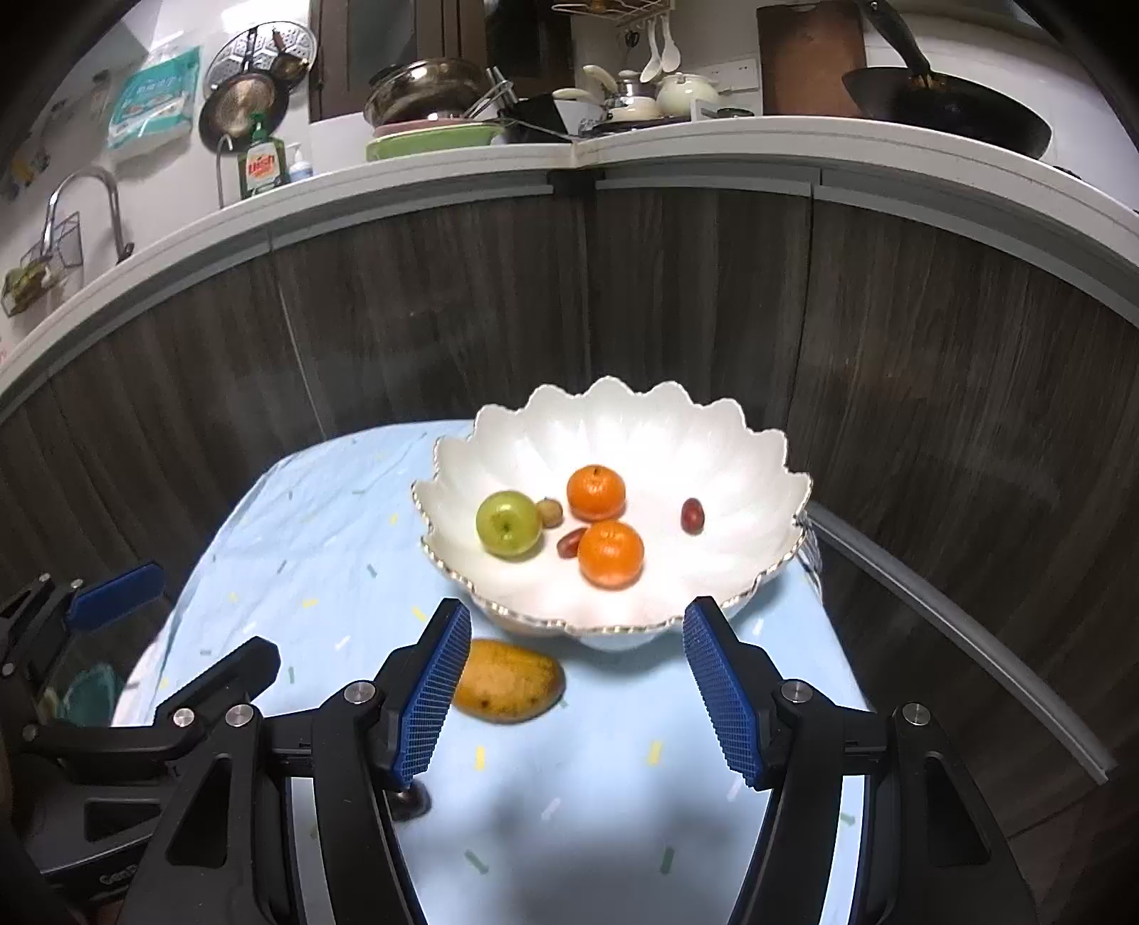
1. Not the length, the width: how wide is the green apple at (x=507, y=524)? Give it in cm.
4.9 cm
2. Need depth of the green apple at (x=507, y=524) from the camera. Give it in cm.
30.6 cm
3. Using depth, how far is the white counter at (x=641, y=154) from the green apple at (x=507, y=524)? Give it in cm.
44.8 cm
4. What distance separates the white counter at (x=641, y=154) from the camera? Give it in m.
0.402 m
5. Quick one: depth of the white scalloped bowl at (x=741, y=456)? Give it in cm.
35.4 cm
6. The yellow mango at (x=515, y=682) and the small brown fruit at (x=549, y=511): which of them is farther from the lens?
The small brown fruit
